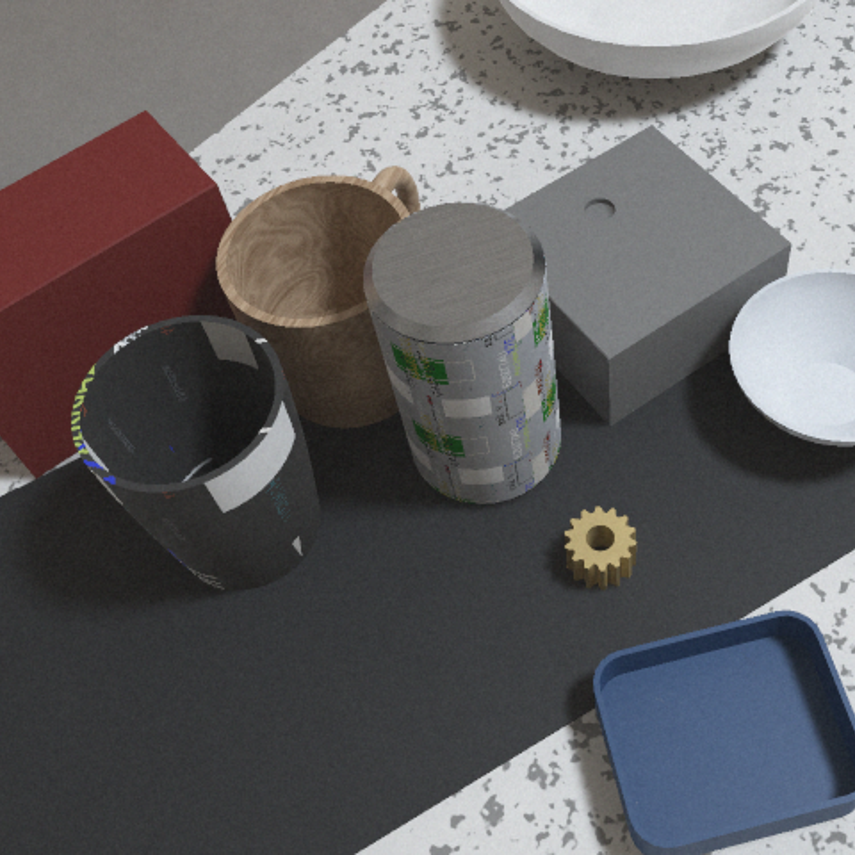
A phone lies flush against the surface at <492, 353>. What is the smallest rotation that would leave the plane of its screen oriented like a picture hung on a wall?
approximately 0°

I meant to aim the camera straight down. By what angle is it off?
approximately 34°

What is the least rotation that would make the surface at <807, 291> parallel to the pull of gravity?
approximately 30°

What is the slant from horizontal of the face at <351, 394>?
approximately 85°

